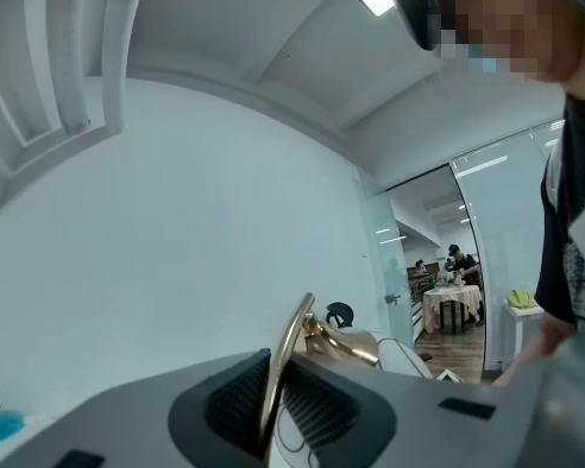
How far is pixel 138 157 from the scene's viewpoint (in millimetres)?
623

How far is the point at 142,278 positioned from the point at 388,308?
1697mm

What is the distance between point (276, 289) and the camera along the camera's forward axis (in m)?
0.878

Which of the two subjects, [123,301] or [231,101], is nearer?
[123,301]

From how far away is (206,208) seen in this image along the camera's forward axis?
2.529 feet

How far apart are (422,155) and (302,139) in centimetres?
159.3

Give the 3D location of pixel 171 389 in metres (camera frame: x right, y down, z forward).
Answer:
(-0.048, 0.062, 0.047)

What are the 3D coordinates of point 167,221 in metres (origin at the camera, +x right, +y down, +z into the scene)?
(-0.512, -0.065, 0.640)

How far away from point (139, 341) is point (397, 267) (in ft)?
7.293

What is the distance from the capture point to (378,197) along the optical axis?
208.2 centimetres

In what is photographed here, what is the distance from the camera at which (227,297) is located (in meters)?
0.706

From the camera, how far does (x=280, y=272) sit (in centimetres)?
92.4

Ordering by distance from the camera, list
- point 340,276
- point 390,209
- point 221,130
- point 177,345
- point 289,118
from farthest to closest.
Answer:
point 390,209, point 289,118, point 340,276, point 221,130, point 177,345

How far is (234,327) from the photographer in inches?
26.81

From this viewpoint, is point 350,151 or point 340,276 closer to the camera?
point 340,276

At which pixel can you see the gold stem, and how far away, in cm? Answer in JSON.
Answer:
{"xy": [277, 366], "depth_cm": 8.8}

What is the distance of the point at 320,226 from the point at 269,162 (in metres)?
0.545

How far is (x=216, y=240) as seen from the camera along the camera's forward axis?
0.759 meters
